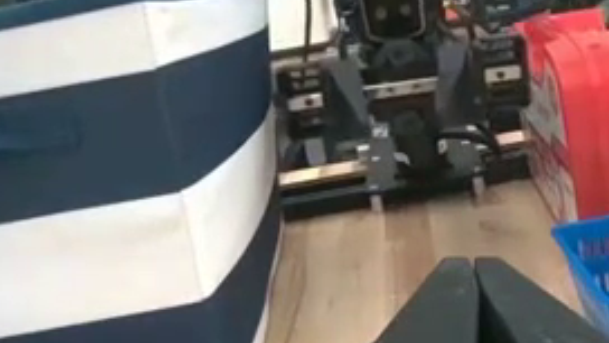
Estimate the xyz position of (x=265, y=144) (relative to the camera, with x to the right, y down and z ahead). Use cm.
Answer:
(-2.9, -2.2, 59.1)

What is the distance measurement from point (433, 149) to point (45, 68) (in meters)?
0.446

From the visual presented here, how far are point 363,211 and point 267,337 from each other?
0.242 m

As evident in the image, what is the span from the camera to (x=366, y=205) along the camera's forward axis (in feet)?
2.528

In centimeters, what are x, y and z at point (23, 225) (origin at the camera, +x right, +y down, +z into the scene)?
(-15.2, 2.9, 42.5)

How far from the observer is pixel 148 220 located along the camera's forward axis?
0.415 metres

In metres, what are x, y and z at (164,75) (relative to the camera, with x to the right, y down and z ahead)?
(-0.070, -0.050, 0.389)

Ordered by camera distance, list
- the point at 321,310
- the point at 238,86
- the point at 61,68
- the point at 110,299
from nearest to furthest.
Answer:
the point at 61,68 → the point at 110,299 → the point at 238,86 → the point at 321,310

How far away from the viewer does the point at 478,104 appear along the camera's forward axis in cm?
51.6

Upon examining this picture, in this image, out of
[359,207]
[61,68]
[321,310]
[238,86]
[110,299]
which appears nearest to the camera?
[61,68]

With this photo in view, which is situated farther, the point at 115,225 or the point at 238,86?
the point at 238,86

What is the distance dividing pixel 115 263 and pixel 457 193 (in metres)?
0.414

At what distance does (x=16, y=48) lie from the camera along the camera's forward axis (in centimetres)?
38.2

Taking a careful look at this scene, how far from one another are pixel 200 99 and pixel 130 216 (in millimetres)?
77

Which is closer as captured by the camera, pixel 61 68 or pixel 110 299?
pixel 61 68

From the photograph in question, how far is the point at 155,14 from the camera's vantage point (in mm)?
376

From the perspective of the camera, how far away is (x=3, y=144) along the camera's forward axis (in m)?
0.393

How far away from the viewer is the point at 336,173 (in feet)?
2.771

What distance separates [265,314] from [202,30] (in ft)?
0.776

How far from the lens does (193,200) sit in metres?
0.422

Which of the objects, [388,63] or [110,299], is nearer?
[110,299]

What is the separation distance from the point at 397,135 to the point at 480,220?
140 mm

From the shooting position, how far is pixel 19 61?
385mm
